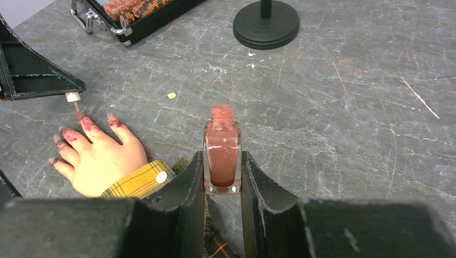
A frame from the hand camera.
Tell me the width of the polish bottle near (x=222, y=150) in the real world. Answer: 1.9 cm.
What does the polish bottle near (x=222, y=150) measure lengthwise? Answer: 4.8 cm.
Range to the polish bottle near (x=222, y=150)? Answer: 11.8 cm.
